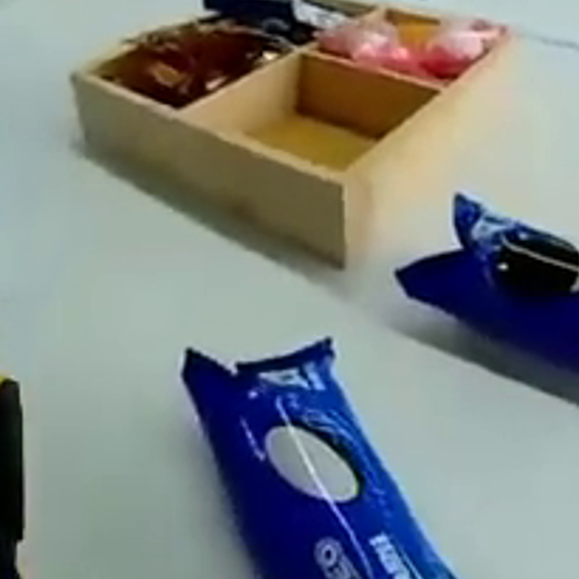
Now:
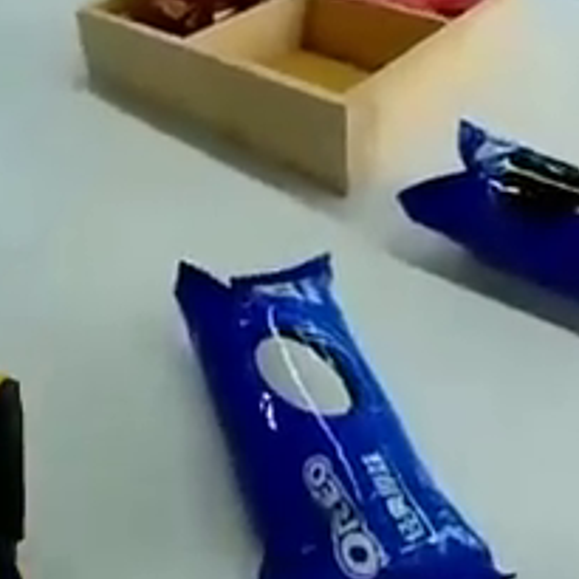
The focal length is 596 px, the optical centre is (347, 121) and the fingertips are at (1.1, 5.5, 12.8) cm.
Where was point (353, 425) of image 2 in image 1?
[361, 509]
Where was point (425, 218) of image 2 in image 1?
[421, 294]
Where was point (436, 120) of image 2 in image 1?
[432, 188]
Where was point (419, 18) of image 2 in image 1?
[413, 85]
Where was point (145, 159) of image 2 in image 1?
[142, 230]
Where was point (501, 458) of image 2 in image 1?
[498, 526]
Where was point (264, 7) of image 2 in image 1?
[257, 74]
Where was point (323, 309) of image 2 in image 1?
[328, 395]
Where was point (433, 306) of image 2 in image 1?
[431, 378]
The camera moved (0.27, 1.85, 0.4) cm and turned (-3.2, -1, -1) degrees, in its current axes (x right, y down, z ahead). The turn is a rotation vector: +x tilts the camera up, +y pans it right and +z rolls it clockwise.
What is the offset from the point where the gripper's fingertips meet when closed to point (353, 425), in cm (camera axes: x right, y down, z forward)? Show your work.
In image 1: (361, 509)
Lens distortion: too large to triangulate
Depth by eye ≈ 12.6 cm
Right of the camera ≈ 0.2 cm
Down from the camera ≈ 7.1 cm
From the fingertips = (right, down, depth) − fingertips = (0.2, 7.1, 12.6) − (1.1, 5.5, 12.8) = (-0.9, 1.6, -0.2) cm
Between the fingers? maybe
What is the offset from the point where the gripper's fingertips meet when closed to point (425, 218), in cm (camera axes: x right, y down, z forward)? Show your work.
In image 1: (421, 294)
Lens distortion: too large to triangulate
Depth by eye ≈ 21.7 cm
Right of the camera = (x − centre x) × depth / focal length = (425 − 347) × 21.7 / 596 = 2.8 cm
Down from the camera = (y − centre y) × depth / focal length = (218 − 121) × 21.7 / 596 = 3.5 cm
From the fingertips = (right, down, depth) − fingertips = (2.8, 3.5, 21.7) − (1.1, 5.5, 12.8) = (1.7, -2.0, 8.9) cm
Between the fingers? no
